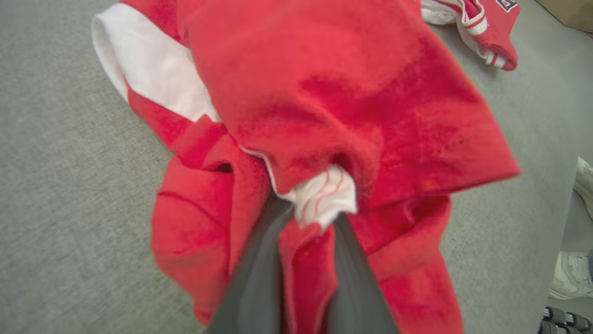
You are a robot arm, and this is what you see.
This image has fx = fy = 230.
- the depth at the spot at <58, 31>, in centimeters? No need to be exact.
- The spot at <58, 31> sits about 11 centimeters away.
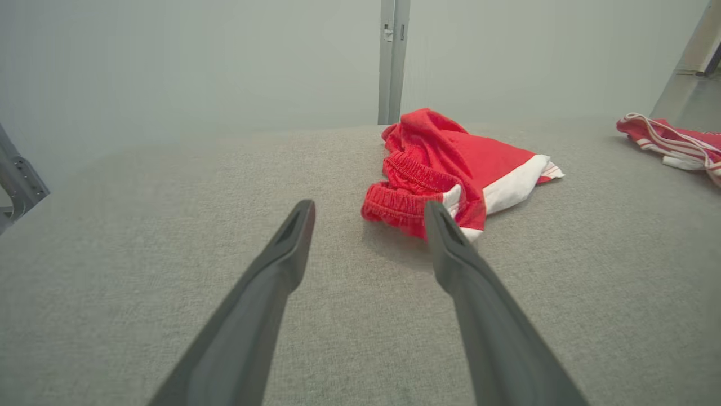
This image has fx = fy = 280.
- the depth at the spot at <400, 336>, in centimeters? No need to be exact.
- The spot at <400, 336> sits about 18 centimeters away.
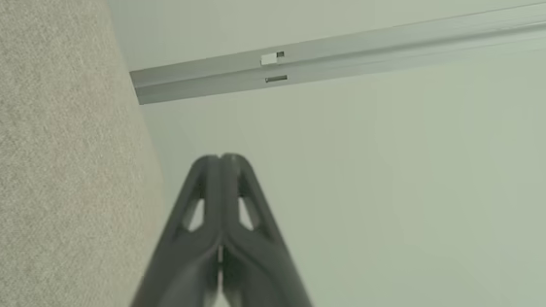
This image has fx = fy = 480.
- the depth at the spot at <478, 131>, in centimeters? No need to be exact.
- The spot at <478, 131> sits about 76 centimeters away.
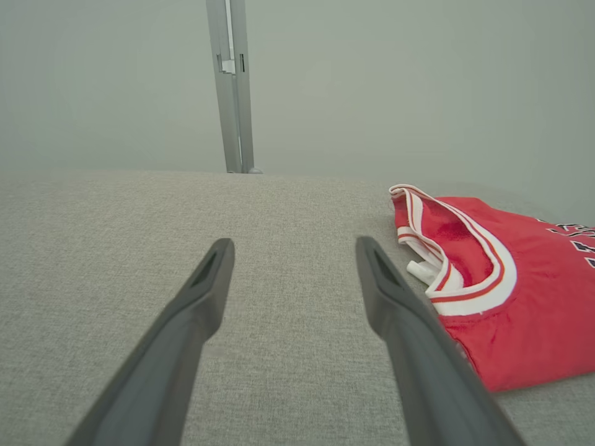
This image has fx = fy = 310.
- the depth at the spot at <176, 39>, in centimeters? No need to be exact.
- The spot at <176, 39> sits about 57 centimeters away.
